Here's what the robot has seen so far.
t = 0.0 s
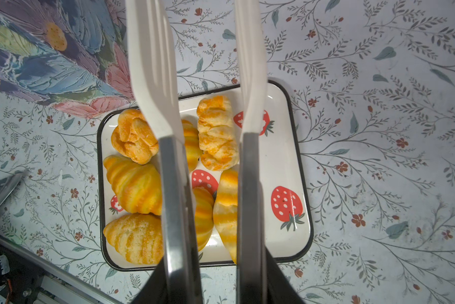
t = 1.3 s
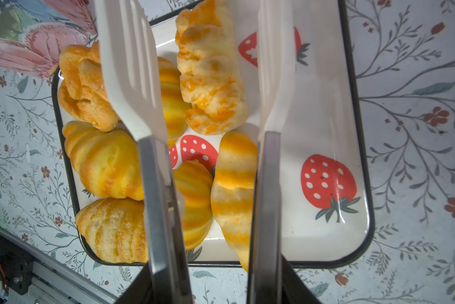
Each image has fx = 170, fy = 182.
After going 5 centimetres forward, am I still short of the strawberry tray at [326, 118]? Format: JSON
{"estimate": true}
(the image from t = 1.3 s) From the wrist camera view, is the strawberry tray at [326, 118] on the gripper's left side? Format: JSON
{"estimate": false}
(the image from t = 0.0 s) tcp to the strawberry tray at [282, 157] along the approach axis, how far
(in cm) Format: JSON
{"estimate_cm": 17.7}
